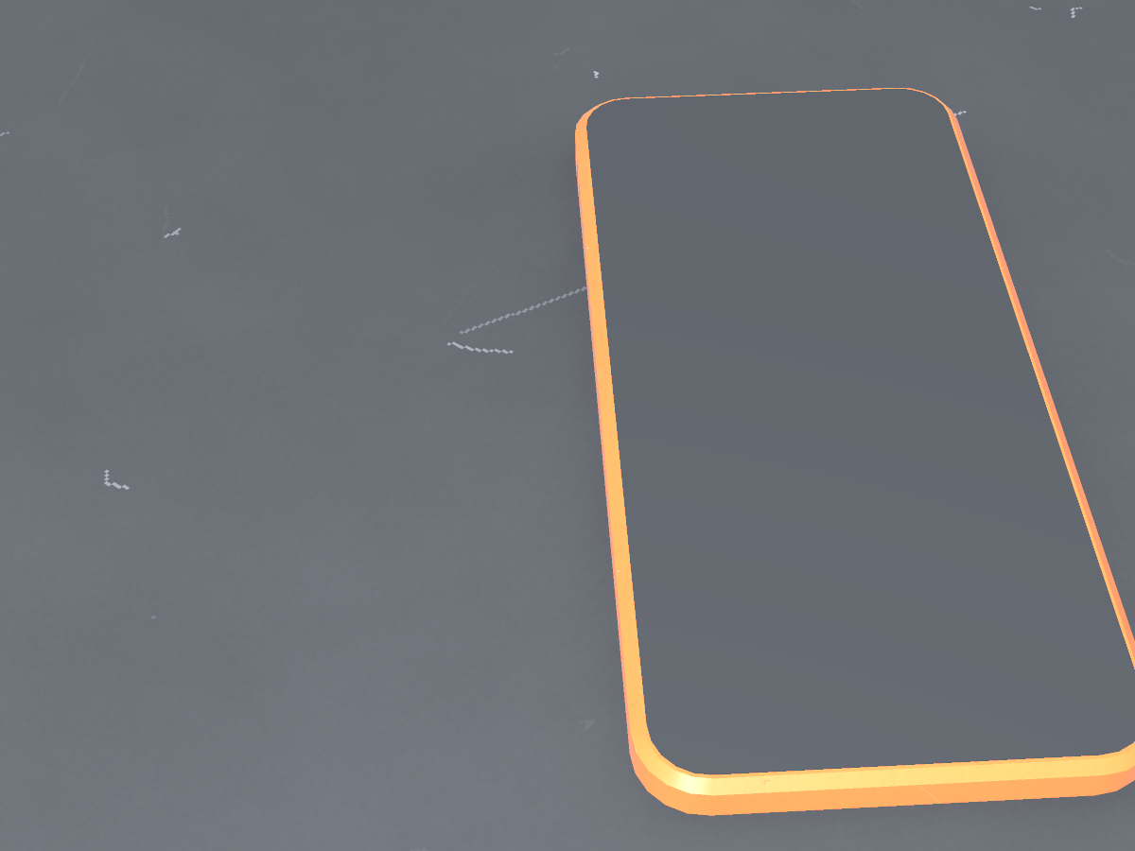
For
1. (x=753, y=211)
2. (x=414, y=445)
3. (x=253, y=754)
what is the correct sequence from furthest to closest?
(x=753, y=211)
(x=414, y=445)
(x=253, y=754)

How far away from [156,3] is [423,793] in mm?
188

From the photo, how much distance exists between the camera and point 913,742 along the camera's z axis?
0.689 ft

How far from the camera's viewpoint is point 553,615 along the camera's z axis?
233mm

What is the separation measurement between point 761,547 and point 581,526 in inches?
1.11

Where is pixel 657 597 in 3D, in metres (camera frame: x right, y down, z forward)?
(0.012, 0.023, 0.225)

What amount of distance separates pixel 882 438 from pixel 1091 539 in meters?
0.032

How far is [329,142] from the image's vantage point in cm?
30.4

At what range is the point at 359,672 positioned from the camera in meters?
0.227

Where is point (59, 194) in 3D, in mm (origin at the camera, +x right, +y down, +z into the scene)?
(-90, -41, 294)

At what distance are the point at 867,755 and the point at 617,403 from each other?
6.7cm

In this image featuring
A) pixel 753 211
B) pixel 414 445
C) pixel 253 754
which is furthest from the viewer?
pixel 753 211

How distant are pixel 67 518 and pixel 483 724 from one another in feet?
0.235

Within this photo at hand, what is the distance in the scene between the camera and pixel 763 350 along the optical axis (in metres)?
0.256

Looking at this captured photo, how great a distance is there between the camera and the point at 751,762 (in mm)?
208

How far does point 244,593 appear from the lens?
0.774 ft

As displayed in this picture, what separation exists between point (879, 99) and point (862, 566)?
10.5 centimetres

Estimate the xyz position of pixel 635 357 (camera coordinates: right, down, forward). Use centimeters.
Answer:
(1.0, -1.0, 25.5)

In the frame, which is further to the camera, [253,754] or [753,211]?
[753,211]

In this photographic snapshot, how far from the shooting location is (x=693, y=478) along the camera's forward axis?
0.784 ft

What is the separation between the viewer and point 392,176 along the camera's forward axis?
297mm

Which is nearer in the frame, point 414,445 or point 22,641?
point 22,641
